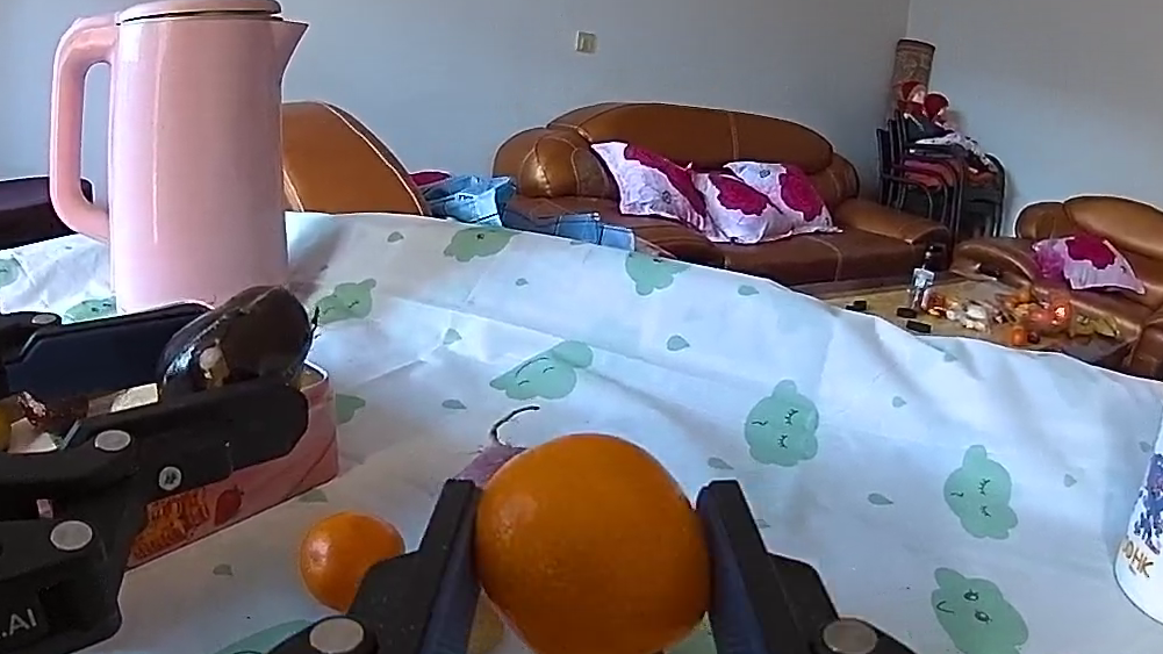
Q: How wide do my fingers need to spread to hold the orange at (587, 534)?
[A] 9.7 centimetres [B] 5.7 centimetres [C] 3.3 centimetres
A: [C]
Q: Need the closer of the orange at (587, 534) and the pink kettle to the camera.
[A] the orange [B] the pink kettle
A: [A]
